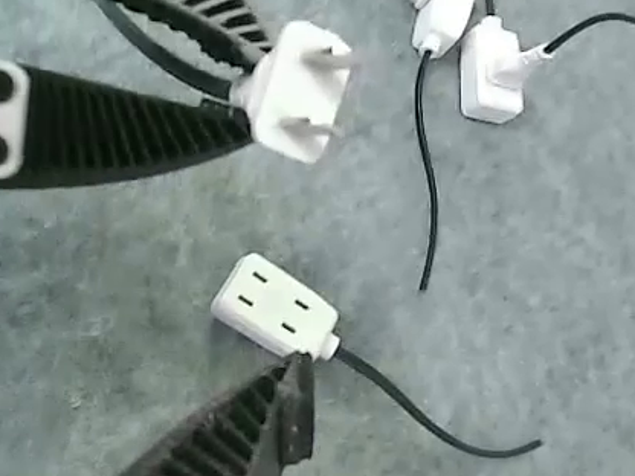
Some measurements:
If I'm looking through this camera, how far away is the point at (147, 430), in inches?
Approximately 11.2 in.
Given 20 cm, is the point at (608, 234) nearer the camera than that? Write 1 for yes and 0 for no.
0
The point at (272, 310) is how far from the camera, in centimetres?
29.5 cm.
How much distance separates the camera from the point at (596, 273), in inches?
Roughly 15.3 in.
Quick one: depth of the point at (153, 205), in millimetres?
Approximately 308 mm.
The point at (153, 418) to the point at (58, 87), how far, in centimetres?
That's roughly 18.5 cm.
